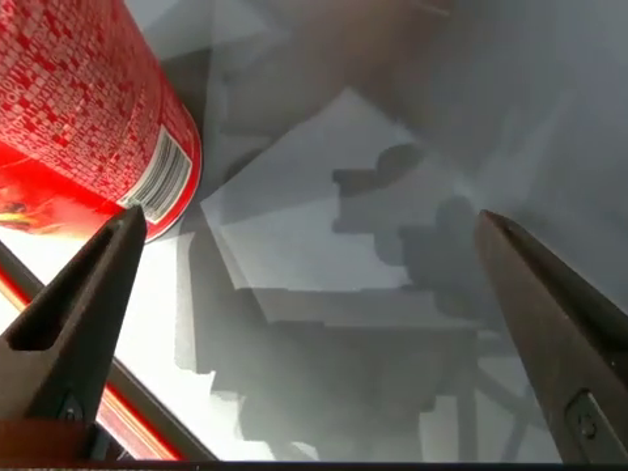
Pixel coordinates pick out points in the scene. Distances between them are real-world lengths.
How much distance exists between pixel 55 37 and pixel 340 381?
135mm

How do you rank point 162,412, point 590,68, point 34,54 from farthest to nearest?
point 590,68, point 162,412, point 34,54

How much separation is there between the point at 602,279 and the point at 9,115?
0.652 feet

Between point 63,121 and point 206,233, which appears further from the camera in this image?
point 206,233

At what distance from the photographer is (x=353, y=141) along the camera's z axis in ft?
0.564

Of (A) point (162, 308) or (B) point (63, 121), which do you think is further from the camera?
(A) point (162, 308)

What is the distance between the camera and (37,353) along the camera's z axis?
0.230 feet

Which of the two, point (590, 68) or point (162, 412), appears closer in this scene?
point (162, 412)

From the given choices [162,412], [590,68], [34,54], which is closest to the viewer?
[34,54]

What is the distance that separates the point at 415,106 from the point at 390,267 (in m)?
0.067

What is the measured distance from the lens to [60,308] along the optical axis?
0.270 ft

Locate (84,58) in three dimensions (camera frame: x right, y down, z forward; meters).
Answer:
(-0.045, -0.035, 0.079)

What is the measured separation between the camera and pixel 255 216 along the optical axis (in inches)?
6.43

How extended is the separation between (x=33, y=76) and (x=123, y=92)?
0.086 ft

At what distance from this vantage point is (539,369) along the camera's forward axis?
0.096m

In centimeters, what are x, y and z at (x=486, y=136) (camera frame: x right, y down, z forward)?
(7.0, -4.0, 17.8)

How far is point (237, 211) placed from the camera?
0.534 ft

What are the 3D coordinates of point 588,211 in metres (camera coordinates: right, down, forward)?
(0.109, -0.010, 0.177)

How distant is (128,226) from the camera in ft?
0.358

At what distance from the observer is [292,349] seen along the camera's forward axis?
6.16 inches

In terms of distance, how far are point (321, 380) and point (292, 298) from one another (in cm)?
3.1

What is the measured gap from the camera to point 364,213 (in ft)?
0.550

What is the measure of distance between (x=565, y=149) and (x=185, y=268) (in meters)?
0.161
